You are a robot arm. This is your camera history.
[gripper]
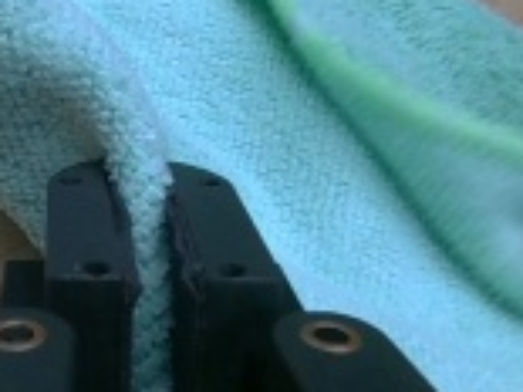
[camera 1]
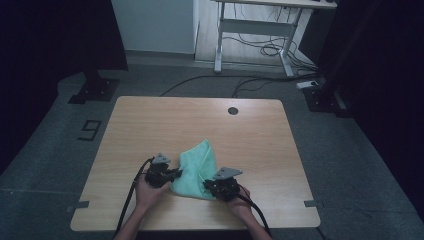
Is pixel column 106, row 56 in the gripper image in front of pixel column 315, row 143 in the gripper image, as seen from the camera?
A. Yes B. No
A.
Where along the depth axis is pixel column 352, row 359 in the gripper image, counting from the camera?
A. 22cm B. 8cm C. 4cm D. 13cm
B.
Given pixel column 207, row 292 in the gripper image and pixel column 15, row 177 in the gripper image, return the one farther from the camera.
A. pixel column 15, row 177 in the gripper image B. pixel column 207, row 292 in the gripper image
A.
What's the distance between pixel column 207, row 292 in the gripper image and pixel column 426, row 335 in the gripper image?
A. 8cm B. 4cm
A.
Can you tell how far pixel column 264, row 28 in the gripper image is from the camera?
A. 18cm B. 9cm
A.
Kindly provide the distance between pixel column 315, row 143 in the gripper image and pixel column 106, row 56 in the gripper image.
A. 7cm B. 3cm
A.
